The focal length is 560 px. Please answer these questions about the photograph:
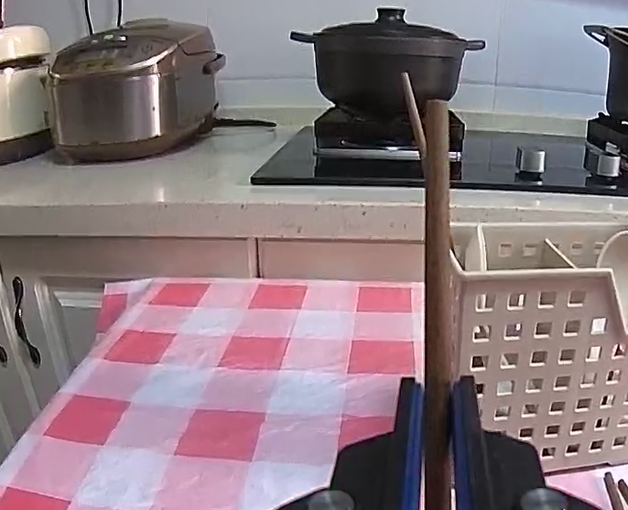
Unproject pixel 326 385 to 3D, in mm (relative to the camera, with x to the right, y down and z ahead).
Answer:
(8, 103, 444)

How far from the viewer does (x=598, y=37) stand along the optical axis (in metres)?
0.790

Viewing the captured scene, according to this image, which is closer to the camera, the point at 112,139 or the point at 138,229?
the point at 138,229

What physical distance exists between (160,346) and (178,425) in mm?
126

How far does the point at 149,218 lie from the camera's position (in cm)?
62.3

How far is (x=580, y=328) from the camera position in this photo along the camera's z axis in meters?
0.277

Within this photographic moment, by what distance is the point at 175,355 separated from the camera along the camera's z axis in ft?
1.625

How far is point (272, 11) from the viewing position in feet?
3.582

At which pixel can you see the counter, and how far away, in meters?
(135, 189), 0.681 meters

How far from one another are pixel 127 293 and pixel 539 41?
3.022 ft

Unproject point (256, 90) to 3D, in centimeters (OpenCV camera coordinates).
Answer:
(-12.9, -34.2, 115.5)

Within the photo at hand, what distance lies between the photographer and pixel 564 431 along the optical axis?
0.304m

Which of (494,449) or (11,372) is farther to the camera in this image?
(11,372)

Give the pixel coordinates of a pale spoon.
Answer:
[626, 265]

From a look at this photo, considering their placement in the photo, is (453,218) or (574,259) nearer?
(574,259)

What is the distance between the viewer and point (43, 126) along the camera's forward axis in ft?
3.112

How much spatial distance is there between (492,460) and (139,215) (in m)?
0.591

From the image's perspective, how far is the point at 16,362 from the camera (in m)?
0.750

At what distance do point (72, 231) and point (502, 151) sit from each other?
0.629m

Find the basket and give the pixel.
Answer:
(560, 379)
